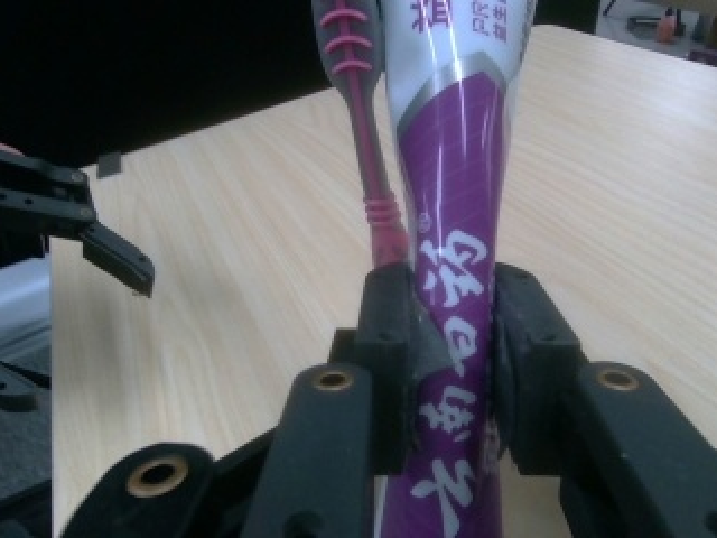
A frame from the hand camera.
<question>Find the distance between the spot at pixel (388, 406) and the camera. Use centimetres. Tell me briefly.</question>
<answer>About 7.4 cm from the camera.</answer>
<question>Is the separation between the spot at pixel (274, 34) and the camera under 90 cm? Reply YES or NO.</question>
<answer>YES</answer>
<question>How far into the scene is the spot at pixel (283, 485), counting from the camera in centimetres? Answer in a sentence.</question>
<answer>It's 5.1 cm away.</answer>
